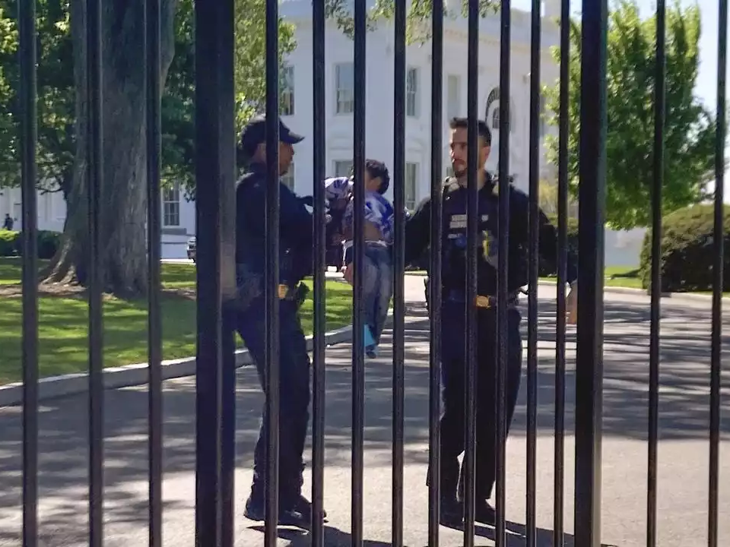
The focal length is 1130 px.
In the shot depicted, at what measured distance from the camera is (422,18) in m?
20.4

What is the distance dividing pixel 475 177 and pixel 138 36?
15495 millimetres

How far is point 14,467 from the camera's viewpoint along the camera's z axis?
7123 mm

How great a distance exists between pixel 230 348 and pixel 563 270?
0.98 metres

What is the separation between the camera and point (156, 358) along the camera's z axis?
297cm

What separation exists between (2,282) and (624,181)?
1507 cm

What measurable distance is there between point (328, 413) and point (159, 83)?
6491 millimetres

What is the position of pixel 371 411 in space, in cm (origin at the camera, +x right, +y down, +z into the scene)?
(5, 113, 931)

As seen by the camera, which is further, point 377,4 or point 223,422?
point 377,4

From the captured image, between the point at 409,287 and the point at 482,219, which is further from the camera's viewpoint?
the point at 409,287

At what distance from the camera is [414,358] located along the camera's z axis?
13060mm

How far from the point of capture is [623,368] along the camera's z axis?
40.9 feet

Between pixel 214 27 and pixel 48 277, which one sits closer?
pixel 214 27

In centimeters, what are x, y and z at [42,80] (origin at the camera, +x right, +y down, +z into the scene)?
(-749, -450, 2660)

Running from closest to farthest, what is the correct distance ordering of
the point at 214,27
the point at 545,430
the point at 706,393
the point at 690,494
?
the point at 214,27
the point at 690,494
the point at 545,430
the point at 706,393

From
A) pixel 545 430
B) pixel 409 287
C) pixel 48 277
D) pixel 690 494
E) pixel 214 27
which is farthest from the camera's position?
pixel 409 287

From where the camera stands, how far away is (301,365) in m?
5.30

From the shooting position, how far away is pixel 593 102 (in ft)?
10.1

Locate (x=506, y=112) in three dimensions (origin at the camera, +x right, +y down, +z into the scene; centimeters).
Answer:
(39, -45, 313)

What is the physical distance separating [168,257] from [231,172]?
3632 centimetres

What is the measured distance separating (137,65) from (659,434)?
12774 millimetres

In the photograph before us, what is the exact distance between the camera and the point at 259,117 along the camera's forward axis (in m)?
5.46

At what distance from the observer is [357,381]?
3.06m
